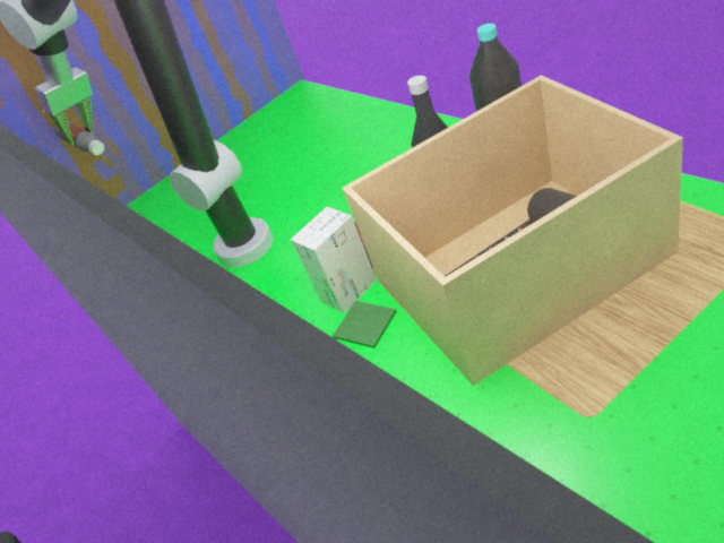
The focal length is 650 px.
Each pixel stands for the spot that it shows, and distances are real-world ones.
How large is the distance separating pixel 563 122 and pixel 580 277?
30.8 centimetres

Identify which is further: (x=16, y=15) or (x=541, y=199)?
(x=16, y=15)

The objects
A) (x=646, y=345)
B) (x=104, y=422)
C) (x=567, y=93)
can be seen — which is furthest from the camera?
(x=104, y=422)

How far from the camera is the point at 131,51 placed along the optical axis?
5.088ft

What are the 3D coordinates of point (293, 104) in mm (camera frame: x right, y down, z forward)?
(-189, -461, 1808)

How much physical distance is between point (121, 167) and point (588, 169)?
3.660 ft

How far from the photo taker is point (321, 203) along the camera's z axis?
1.432m

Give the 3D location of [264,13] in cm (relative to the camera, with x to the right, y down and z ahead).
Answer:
(-26.2, -69.2, 175.1)

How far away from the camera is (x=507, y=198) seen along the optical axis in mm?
1223

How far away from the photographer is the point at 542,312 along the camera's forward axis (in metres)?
0.961

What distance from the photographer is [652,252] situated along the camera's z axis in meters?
1.011

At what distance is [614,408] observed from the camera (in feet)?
2.906

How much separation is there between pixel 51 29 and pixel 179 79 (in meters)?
0.356

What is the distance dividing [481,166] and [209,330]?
0.782m

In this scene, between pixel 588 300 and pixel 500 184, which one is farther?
pixel 500 184

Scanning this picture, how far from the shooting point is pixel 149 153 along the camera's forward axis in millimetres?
1670

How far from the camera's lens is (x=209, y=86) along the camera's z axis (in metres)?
1.718
